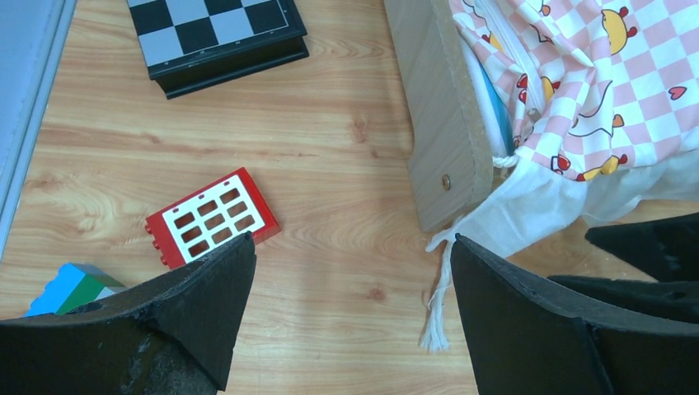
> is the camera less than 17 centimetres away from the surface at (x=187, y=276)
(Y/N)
Y.
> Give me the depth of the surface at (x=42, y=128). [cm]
35.5 centimetres.
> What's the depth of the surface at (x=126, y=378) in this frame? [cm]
6.5 centimetres.
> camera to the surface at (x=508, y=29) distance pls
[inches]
11.1 inches.
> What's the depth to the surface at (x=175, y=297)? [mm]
83 millimetres.
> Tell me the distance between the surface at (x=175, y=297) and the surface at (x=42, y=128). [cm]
39.8 centimetres.
